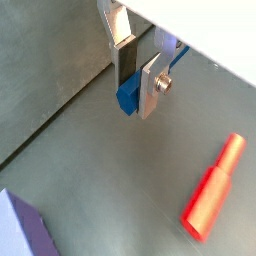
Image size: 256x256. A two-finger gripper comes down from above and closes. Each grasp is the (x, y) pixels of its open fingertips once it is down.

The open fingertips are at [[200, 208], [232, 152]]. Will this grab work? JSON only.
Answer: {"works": false, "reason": "too_narrow"}

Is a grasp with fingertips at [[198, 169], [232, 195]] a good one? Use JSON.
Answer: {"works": true}

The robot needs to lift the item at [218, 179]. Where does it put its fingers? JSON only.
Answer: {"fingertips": [[195, 165], [235, 202]]}

